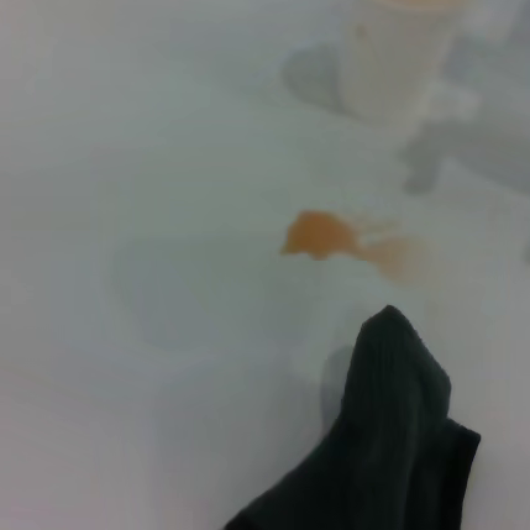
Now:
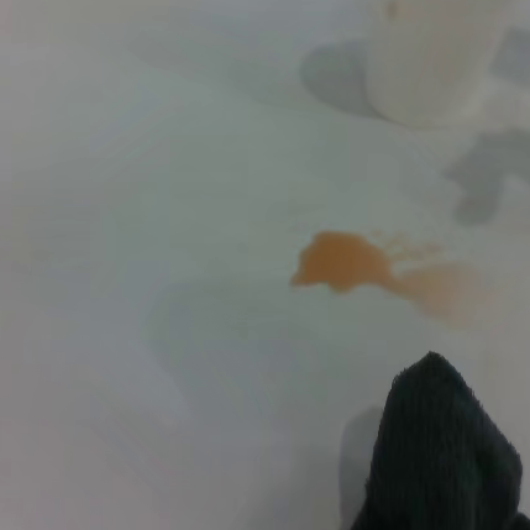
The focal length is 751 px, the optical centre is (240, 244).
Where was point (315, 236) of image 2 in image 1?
[299, 215]
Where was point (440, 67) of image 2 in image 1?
[396, 76]
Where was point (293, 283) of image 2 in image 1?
[281, 252]
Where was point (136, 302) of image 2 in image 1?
[162, 267]
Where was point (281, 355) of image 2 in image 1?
[275, 307]
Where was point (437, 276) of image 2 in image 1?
[393, 245]
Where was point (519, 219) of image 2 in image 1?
[456, 200]
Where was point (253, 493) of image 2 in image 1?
[260, 407]
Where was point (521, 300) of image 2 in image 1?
[456, 264]
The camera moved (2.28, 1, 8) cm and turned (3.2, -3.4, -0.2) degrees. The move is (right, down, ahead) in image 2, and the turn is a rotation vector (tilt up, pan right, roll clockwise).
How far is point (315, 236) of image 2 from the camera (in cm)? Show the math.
Match in image 1: (299, 215)
Lens distortion: small
With the camera's turn undone = (299, 215) rotated by (-3.2, 3.4, 0.2) degrees = (344, 257)
Parallax in x = 344 - 315 = 29 px
Pixels from centre = 344 - 240 = 104 px
Depth = (focal length · move right - pixels from centre · move ahead) / parallax = (751 · 2.28 - 104 · 8) / 29 = (1712.28 - 832) / 29 = 880.28 / 29 = 30.4 cm
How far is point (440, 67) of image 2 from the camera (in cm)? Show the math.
Match in image 1: (396, 76)
Lens distortion: small
With the camera's turn undone = (396, 76) rotated by (-3.2, 3.4, 0.2) degrees = (442, 118)
Parallax in y = 118 - 67 = 51 px
Pixels from centre = 118 - 244 = -126 px
Depth = (focal length · move down - pixels from centre · move ahead) / parallax = (751 · 1 - (-126) · 8) / 51 = (751 - (-1008)) / 51 = 1759 / 51 = 34.5 cm
